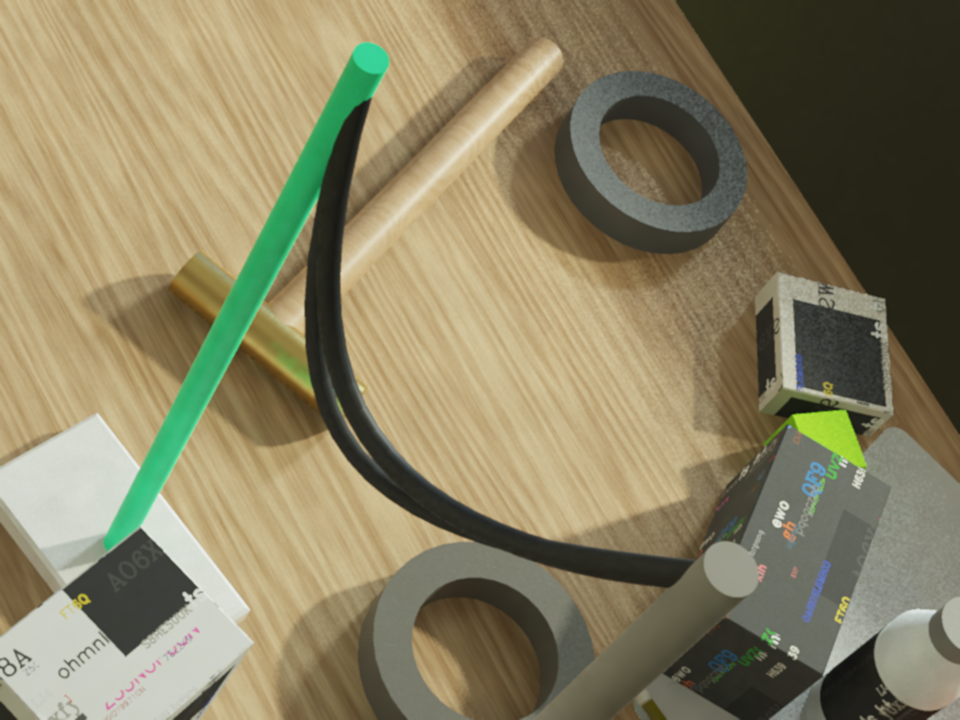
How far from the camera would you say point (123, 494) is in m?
1.068

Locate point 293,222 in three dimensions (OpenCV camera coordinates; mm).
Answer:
(-68, -50, 819)

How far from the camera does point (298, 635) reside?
108.1cm

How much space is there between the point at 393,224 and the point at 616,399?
0.154 meters

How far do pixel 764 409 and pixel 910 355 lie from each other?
2.048 feet

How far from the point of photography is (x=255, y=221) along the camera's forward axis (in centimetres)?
119.3

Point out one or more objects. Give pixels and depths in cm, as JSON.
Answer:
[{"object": "box", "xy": [802, 574], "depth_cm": 111.4}]

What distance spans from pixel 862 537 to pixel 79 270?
42.0 cm

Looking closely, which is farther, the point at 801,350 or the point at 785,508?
the point at 801,350

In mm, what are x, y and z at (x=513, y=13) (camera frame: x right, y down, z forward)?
(20, -206, 1336)

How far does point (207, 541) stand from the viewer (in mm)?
1089

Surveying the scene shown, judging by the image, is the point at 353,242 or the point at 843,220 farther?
the point at 843,220

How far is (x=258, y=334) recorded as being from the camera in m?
1.130

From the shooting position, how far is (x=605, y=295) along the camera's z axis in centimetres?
125.4

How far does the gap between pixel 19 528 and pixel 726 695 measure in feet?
1.188

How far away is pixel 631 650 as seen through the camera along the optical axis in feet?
2.546

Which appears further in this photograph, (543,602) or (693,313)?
(693,313)

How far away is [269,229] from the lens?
0.828 m
